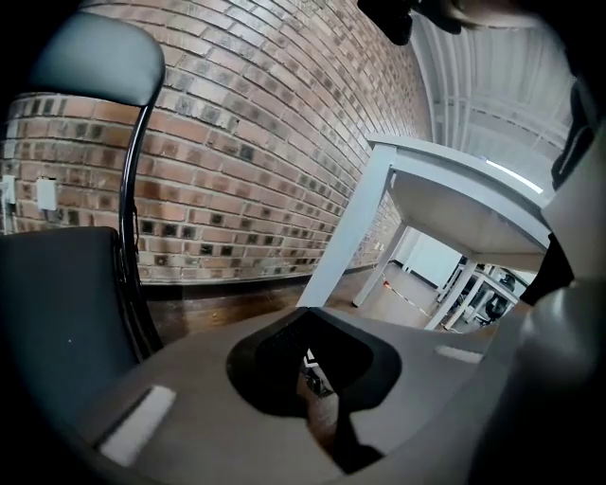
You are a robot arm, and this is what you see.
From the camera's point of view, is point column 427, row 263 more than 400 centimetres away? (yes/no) no
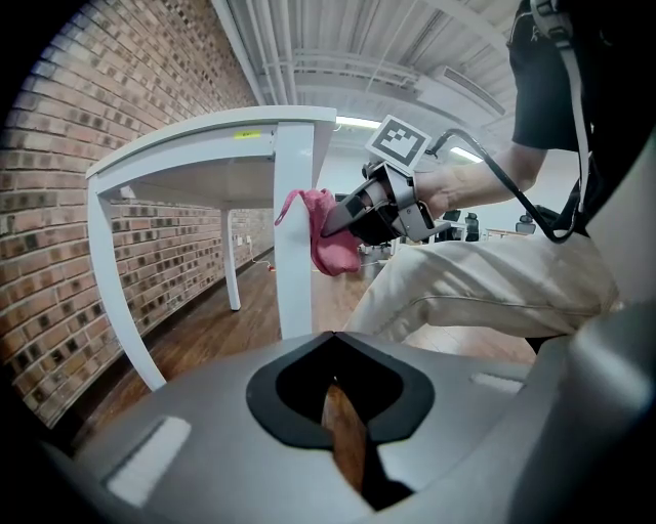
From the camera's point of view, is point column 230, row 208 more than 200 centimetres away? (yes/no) no
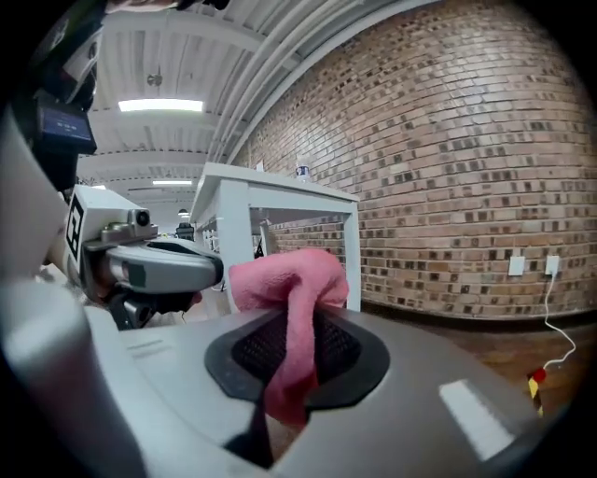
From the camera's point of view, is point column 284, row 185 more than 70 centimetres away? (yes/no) no
